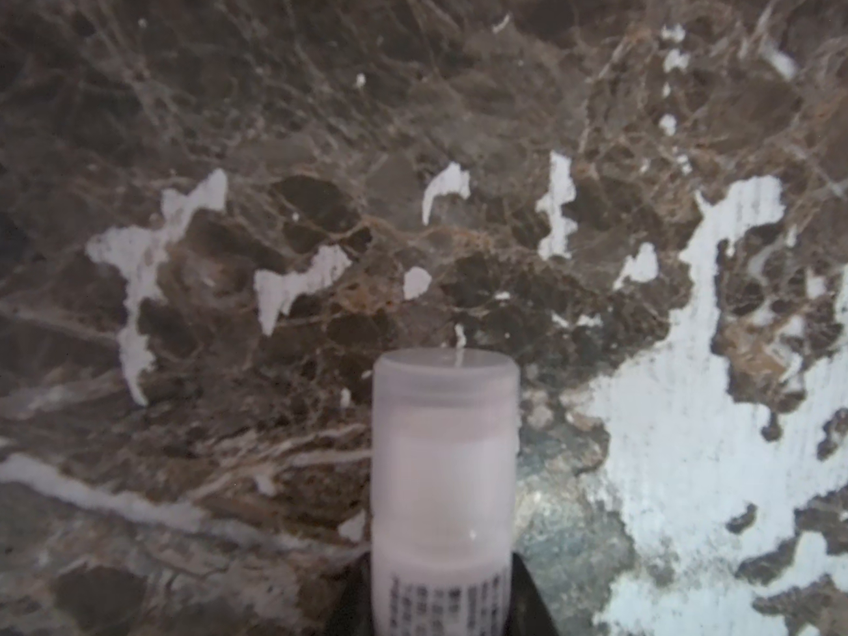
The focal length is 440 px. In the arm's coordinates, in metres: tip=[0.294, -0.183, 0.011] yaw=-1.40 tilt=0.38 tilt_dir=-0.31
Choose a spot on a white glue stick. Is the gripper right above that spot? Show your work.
White glue stick: pixel (450, 565)
Where the gripper would land: (432, 580)
Offset right in the image ≈ -0.002 m
Offset up in the image ≈ 0.020 m
Image right, in the arm's axes = (cos(yaw), sin(yaw)) = (cos(-1.40), sin(-1.40)) = (0.170, -0.985)
Image up, in the arm's axes = (-sin(yaw), cos(yaw)) = (0.985, 0.170)
Move = offset right × image right + offset up × image up = -0.002 × (0.170, -0.985) + 0.020 × (0.985, 0.170) = (0.019, 0.005) m
Goal = tip + move = (0.294, -0.183) + (0.019, 0.005) = (0.313, -0.178) m
Distance to move = √(0.019² + 0.005²) = 0.01965 m
Lined up (within 0.02 m)? 0.01965 < 0.02, so yes
